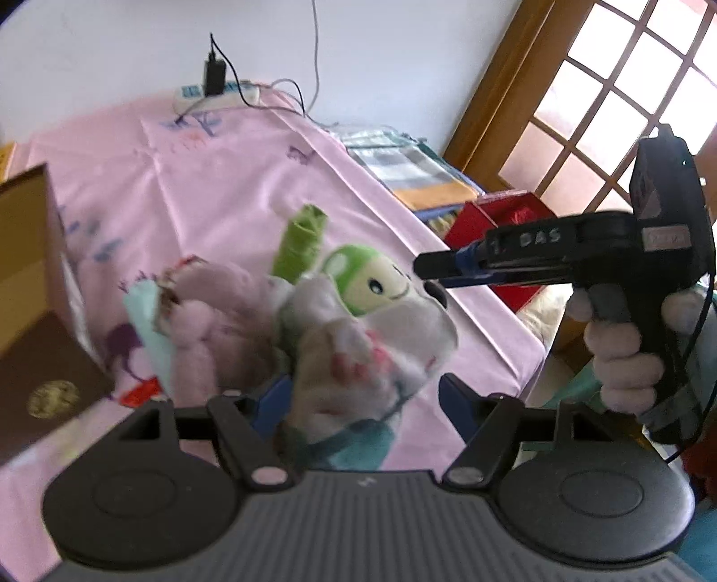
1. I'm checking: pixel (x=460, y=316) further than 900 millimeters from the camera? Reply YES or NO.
NO.
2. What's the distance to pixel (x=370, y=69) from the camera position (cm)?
78.9 centimeters.
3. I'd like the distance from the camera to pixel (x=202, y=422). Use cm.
8.5 centimeters.
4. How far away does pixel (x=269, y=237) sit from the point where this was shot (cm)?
35.2 centimeters.
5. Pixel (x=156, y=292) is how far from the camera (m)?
0.213 meters.
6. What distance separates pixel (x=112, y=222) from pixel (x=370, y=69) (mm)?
808 millimeters.
